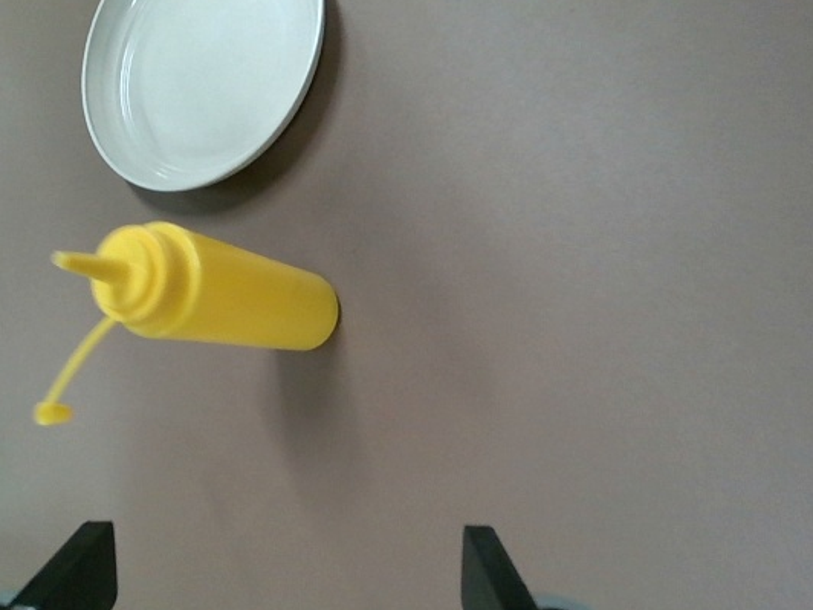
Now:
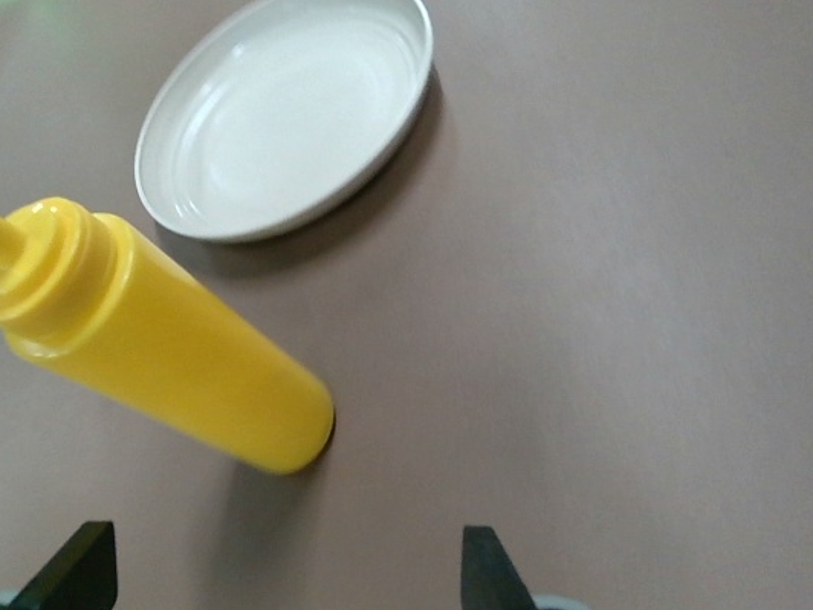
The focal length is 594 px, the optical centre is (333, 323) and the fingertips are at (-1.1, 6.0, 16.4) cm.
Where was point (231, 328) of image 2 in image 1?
[261, 268]
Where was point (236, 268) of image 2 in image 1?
[216, 204]
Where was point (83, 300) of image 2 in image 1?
[178, 291]
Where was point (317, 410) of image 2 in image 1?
[326, 300]
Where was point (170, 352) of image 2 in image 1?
[234, 301]
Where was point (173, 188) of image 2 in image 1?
[135, 149]
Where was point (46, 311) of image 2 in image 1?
[158, 306]
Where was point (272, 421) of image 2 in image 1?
[301, 318]
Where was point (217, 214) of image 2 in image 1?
[186, 164]
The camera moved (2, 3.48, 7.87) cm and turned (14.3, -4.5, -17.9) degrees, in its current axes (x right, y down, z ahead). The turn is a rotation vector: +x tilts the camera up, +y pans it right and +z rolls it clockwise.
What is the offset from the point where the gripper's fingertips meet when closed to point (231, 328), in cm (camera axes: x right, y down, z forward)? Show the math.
Same point in image 1: (261, 268)
Lens distortion: small
With the camera's turn undone = (261, 268) rotated by (-14.3, 4.5, 17.9) degrees = (305, 402)
Disparity in x = 305 - 231 = 74 px
Pixels from centre = 305 - 333 = -28 px
Depth = (focal length * move right - pixels from centre * move ahead) / disparity = (594 * 2 - (-28) * 7.87) / 74 = (1188 - (-220.36)) / 74 = 1408.36 / 74 = 19.0 cm
Right of the camera = (x - centre x) * depth / focal length = (231 - 333) * 19.0 / 594 = -3.3 cm
Down from the camera = (y - centre y) * depth / focal length = (328 - 323) * 19.0 / 594 = 0.2 cm
Offset = (right, down, depth) - fingertips = (-3.3, 0.2, 19.0) - (-1.1, 6.0, 16.4) = (-2.2, -5.8, 2.6) cm
Between the fingers? no
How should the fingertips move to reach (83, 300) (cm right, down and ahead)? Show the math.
Same point in image 1: (178, 291)
Lens distortion: small
With the camera's turn undone = (178, 291) rotated by (-14.3, 4.5, 17.9) degrees = (219, 399)
Disparity in x = 219 - 83 = 136 px
Pixels from centre = 219 - 333 = -114 px
Depth = (focal length * move right - pixels from centre * move ahead) / disparity = (594 * 2 - (-114) * 7.87) / 136 = (1188 - (-897.18)) / 136 = 2085.18 / 136 = 15.3 cm
Right of the camera = (x - centre x) * depth / focal length = (83 - 333) * 15.3 / 594 = -6.4 cm
Down from the camera = (y - centre y) * depth / focal length = (300 - 323) * 15.3 / 594 = -0.6 cm
Offset = (right, down, depth) - fingertips = (-6.4, -0.6, 15.3) - (-1.1, 6.0, 16.4) = (-5.3, -6.6, -1.1) cm
Between the fingers? no
